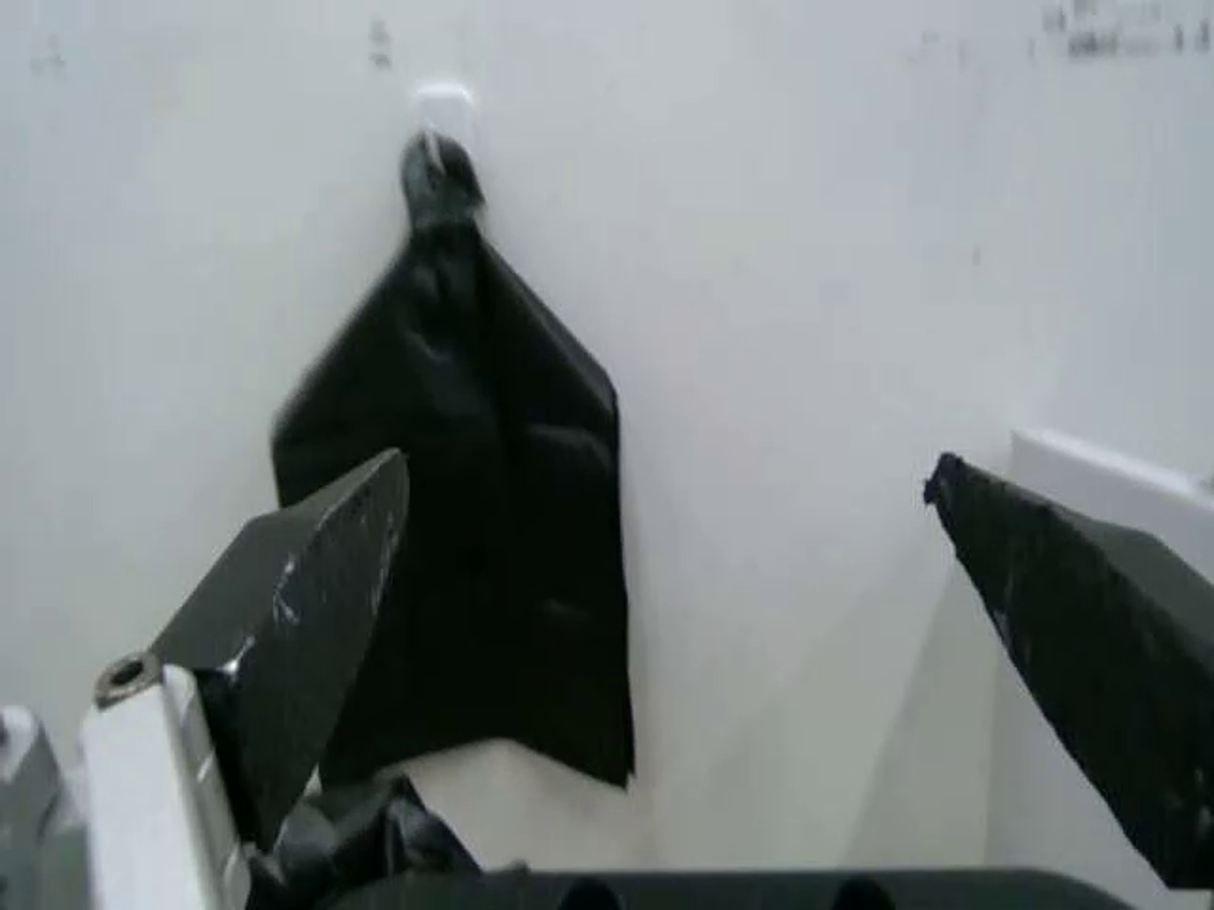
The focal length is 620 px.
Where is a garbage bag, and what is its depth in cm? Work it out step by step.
Pixel: (452, 370)
Endpoints: (276, 472), (617, 455)
Size in pixels = √((617 - 276)² + (472 - 455)²) = 341 px
True size ≈ 28.0 cm
Distance = focal length · true size / size in pixels = 620 · 28.0 / 341 = 50.9 cm
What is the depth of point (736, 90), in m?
0.48
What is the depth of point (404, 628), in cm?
52.0
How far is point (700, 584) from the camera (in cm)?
53.0
